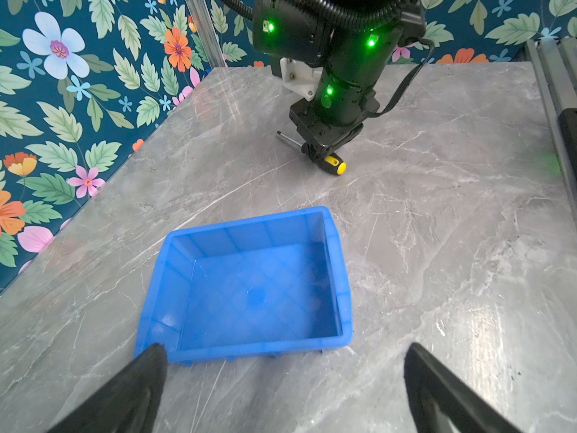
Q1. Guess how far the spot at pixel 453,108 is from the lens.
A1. 42 cm

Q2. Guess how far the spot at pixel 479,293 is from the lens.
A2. 25 cm

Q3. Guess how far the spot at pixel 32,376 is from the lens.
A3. 29 cm

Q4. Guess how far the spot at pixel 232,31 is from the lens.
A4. 64 cm

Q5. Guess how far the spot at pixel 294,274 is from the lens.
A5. 30 cm

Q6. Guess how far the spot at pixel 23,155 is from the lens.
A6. 40 cm

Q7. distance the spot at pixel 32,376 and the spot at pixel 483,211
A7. 59 cm

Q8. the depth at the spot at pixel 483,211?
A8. 30 cm

